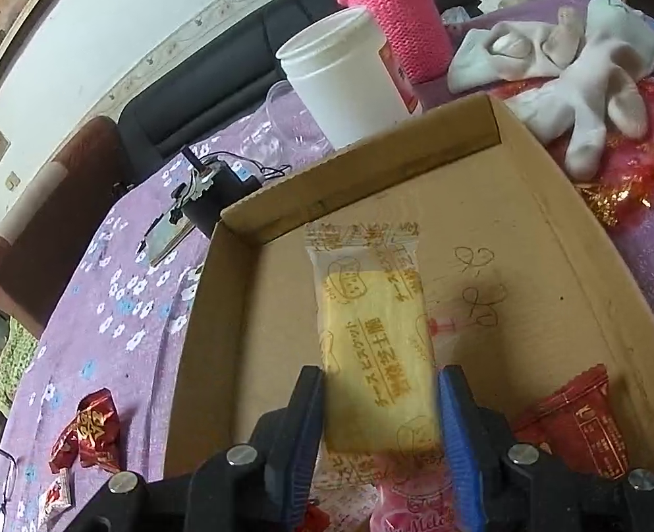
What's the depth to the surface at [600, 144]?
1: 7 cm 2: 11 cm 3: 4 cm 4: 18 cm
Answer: 4
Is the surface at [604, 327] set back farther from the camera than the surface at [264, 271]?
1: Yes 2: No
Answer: 2
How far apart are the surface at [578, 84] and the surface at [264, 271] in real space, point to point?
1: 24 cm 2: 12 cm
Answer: 1
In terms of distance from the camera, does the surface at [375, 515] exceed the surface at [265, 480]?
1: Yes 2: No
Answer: 1
